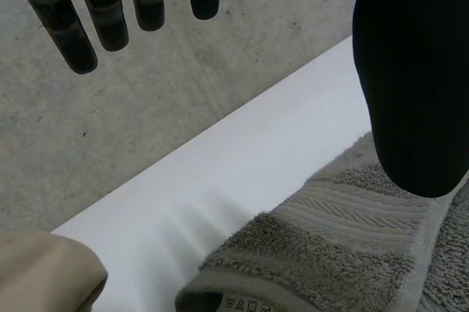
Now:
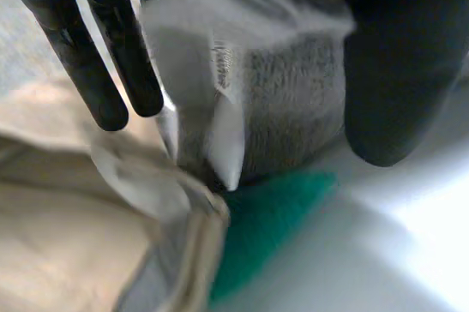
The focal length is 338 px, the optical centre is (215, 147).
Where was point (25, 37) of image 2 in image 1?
out of view
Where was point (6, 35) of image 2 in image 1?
out of view
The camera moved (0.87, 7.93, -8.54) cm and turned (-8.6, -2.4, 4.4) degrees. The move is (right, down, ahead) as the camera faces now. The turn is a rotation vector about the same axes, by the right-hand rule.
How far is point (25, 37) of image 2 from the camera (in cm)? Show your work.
Same point in image 1: out of view, so can't triangulate
Depth by eye ≈ 54.4 cm
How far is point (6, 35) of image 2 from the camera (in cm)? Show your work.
Same point in image 1: out of view, so can't triangulate
Depth by eye ≈ 53.4 cm
